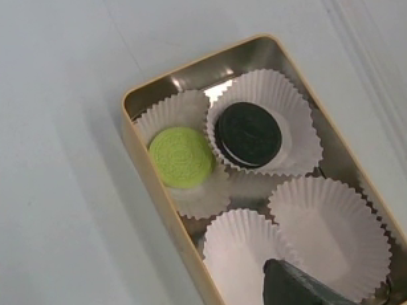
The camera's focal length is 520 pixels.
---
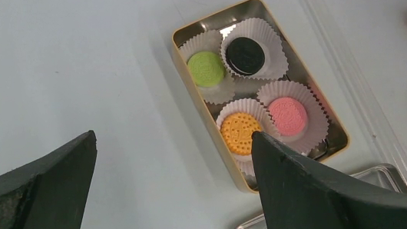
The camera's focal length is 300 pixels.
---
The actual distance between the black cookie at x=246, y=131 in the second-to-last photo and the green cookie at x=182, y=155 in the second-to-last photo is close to 4.5 centimeters.
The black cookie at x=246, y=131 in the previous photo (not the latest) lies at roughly 34.8 centimeters from the camera.
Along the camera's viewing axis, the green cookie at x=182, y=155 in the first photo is 35.4 centimeters out.
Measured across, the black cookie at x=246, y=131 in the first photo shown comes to 4.6 centimeters.
